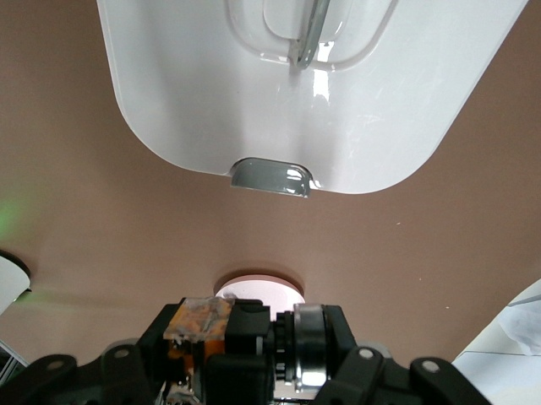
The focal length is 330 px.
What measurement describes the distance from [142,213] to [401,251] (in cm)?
42.2

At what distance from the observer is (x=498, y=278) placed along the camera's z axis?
58.9cm

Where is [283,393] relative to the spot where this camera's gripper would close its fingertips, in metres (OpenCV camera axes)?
(0.018, 0.073, 0.070)

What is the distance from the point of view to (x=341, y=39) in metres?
0.189

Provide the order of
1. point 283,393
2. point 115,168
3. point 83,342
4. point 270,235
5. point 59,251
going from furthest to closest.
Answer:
point 83,342
point 59,251
point 270,235
point 115,168
point 283,393

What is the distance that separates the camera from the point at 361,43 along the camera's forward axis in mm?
190

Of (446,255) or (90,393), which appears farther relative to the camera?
(446,255)

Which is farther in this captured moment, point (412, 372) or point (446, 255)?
point (446, 255)

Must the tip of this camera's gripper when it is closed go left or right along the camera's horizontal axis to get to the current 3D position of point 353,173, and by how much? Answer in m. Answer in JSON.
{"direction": "right", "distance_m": 0.072}

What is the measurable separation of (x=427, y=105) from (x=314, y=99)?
7.4cm

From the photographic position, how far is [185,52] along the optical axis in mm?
196

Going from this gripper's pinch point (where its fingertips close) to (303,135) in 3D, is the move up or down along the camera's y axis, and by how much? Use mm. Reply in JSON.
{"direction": "up", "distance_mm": 112}

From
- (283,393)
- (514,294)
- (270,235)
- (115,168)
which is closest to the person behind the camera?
(283,393)

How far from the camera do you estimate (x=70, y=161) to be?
44.3 cm

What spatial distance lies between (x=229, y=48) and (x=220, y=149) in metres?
0.072

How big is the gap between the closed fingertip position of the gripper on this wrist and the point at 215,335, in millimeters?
48

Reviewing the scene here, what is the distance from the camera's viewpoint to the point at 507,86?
1.164 ft

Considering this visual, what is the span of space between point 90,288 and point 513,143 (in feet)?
2.468

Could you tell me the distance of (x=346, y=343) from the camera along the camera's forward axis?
0.396 ft

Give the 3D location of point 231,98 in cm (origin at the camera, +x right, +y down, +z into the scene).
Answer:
(-2.7, -7.1, 21.4)

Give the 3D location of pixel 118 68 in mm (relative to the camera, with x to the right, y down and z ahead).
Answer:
(-97, -86, 203)

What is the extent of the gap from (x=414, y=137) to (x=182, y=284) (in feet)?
1.738

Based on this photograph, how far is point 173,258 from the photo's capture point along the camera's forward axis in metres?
0.579

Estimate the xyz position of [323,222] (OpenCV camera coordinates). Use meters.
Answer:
(0.077, 0.025, 0.506)

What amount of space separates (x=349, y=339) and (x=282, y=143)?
0.487 ft

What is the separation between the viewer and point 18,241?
22.19 inches

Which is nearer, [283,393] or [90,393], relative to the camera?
[90,393]
